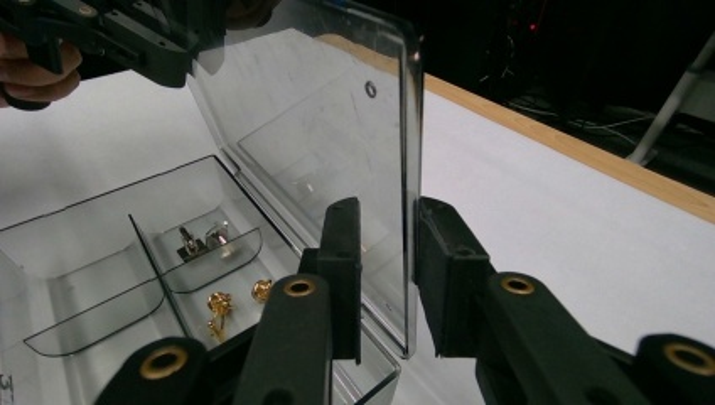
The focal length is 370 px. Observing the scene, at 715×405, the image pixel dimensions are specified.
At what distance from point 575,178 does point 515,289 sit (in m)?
0.283

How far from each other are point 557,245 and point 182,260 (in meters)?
0.248

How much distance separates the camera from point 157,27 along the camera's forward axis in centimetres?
19.5

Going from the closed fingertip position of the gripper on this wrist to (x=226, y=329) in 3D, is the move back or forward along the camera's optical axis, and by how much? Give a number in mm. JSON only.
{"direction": "forward", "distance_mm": 85}

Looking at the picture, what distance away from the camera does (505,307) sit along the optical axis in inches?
2.44

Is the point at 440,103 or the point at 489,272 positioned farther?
the point at 440,103

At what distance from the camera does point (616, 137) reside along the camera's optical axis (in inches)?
65.03

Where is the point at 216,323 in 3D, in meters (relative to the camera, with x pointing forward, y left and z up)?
(0.193, 0.074, -0.064)

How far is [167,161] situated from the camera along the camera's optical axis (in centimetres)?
31.4

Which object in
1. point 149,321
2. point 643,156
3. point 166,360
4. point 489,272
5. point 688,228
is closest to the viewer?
point 166,360

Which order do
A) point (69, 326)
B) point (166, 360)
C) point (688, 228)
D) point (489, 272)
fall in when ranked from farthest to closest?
point (688, 228) → point (69, 326) → point (489, 272) → point (166, 360)

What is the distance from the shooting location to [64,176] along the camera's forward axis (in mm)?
295

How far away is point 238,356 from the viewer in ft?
0.198

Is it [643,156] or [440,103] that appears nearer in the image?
[440,103]

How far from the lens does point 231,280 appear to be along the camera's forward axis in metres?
0.221

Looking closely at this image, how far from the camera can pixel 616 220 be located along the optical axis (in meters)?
0.268

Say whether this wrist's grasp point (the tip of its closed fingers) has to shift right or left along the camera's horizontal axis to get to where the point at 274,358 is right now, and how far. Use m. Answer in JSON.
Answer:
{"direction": "left", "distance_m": 0.020}

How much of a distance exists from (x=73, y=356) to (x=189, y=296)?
60 millimetres

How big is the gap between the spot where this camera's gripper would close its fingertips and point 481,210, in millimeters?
182

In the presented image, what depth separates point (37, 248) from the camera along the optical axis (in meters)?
0.204

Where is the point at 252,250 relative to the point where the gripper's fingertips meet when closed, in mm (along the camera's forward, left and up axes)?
(116, 74, -24)

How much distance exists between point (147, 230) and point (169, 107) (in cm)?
19.3

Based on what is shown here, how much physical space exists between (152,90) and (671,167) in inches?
71.99

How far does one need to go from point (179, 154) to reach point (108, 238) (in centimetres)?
11.4

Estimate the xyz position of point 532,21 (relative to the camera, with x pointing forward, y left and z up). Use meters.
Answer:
(1.633, -0.786, 0.813)

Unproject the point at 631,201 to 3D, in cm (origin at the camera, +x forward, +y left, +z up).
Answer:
(28.2, -21.3, 0.1)
